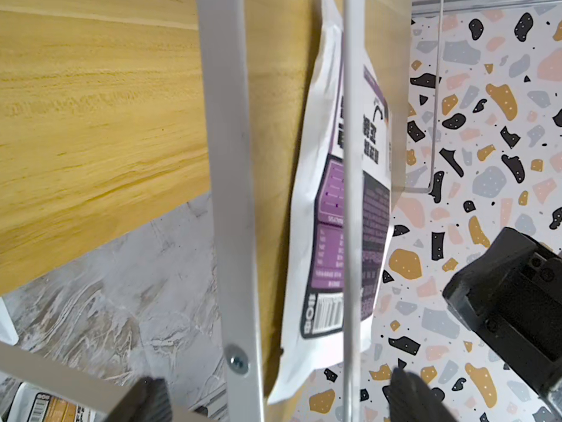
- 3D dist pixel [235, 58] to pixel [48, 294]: 42 centimeters.
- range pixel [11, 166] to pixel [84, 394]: 12 centimeters.
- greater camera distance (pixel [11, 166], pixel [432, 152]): Pixel [432, 152].
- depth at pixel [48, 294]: 42 centimeters.
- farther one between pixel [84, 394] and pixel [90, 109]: Pixel [90, 109].
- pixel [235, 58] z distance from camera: 9 centimeters.
